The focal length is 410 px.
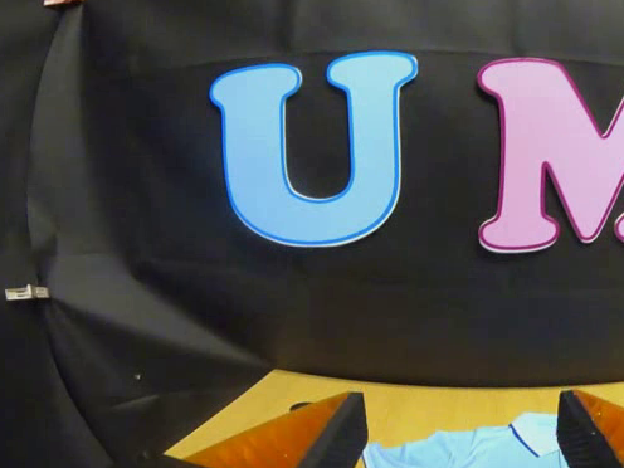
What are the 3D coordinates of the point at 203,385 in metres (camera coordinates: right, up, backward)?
(-0.260, -0.349, -0.793)

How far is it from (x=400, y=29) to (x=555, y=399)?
73.6 centimetres

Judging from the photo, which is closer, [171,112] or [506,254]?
[506,254]

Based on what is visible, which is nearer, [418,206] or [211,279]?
[418,206]

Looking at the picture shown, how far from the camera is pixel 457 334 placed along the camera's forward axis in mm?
605

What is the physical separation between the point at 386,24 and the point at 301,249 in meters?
0.409

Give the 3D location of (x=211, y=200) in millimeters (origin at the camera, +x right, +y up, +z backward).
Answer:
(-174, 60, -680)

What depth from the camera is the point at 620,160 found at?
0.428 meters

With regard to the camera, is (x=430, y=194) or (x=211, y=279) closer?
(x=430, y=194)

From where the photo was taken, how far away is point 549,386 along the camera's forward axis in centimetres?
59.2

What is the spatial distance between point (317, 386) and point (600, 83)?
2.485ft

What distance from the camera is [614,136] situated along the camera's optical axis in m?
0.425

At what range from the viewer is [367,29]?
541 millimetres

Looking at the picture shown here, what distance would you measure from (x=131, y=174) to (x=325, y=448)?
2.484 feet

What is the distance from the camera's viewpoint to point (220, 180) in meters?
0.665

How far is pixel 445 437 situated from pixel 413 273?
295mm

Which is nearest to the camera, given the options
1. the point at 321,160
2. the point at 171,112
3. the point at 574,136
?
the point at 574,136

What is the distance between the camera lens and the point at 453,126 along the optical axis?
51.7 centimetres

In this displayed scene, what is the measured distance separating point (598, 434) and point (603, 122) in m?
0.521

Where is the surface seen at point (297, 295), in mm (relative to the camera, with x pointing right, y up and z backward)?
(-28, -114, -683)

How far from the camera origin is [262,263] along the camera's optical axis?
2.226ft

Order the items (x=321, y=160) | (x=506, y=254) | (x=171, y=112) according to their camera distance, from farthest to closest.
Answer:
(x=171, y=112) → (x=321, y=160) → (x=506, y=254)

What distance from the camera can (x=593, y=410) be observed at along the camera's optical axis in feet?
0.340
